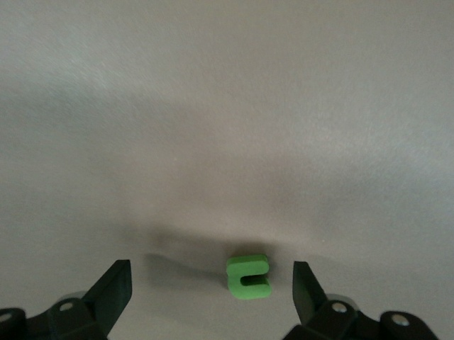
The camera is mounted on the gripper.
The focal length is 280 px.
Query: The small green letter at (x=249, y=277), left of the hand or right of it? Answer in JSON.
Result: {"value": "right"}
